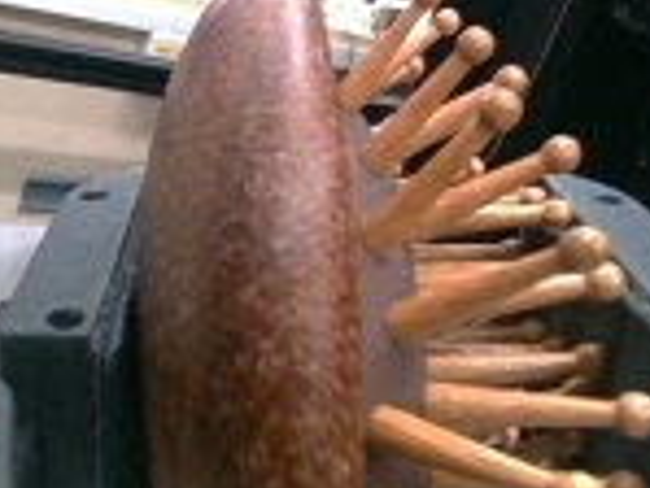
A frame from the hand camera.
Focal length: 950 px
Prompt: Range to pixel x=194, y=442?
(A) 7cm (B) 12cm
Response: A

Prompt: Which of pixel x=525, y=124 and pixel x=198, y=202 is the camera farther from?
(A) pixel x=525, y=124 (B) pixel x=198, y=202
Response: A

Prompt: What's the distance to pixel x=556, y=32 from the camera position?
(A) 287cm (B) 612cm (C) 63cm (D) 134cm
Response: D

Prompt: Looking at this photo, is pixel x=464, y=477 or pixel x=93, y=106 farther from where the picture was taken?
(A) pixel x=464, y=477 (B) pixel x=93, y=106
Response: B

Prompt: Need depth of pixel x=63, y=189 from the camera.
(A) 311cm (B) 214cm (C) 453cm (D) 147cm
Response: D

